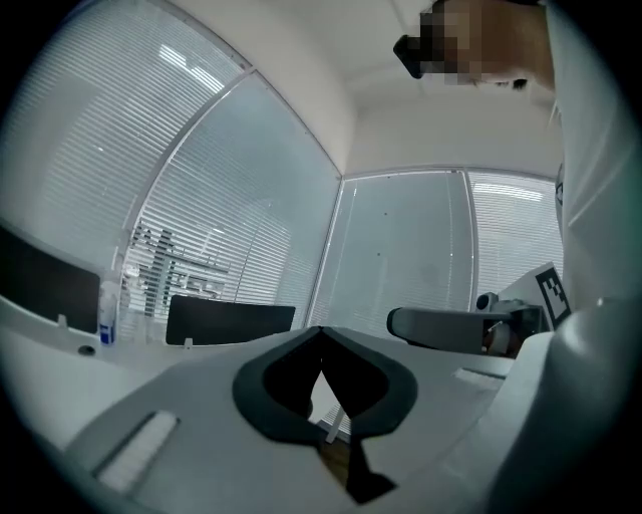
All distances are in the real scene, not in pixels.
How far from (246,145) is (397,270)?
120.6cm

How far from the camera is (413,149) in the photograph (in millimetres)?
1135

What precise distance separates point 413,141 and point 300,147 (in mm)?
1145

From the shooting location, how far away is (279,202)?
887mm

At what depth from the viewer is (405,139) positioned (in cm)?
120.4

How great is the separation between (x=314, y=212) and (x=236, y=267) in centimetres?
71.5

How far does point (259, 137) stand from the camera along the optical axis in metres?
0.693

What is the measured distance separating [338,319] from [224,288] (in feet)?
2.715

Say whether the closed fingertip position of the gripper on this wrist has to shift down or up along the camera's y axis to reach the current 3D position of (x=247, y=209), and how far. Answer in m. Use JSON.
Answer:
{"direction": "up", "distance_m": 0.293}

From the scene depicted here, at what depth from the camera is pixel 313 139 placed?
1.045 metres

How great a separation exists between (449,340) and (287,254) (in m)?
0.971

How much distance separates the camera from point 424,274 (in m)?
0.885

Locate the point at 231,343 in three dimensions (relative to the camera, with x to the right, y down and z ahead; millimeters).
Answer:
(-480, 472, 669)

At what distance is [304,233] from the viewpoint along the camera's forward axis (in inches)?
43.48

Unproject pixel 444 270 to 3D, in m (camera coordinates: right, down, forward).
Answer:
(0.802, 0.100, 0.822)

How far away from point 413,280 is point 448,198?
68.7 cm

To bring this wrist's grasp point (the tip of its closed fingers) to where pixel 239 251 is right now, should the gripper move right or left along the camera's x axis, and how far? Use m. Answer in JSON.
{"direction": "left", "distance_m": 0.428}

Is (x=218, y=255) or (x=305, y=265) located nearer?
(x=218, y=255)

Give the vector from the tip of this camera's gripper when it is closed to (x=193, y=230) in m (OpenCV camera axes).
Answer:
(-0.554, -0.159, 0.417)

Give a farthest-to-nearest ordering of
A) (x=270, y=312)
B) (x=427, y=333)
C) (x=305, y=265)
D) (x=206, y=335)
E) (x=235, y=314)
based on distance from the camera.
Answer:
(x=305, y=265), (x=270, y=312), (x=235, y=314), (x=206, y=335), (x=427, y=333)

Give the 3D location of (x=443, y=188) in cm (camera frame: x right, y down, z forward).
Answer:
(95.2, -52.2, 93.2)

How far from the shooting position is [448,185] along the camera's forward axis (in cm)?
91.4

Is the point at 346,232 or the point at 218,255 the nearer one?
the point at 218,255

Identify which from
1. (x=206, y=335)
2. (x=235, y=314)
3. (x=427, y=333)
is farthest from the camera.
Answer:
(x=235, y=314)

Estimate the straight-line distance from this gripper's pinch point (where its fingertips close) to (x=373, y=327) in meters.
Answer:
1.028

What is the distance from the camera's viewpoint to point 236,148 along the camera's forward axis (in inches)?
24.00

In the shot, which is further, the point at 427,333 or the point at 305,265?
the point at 305,265
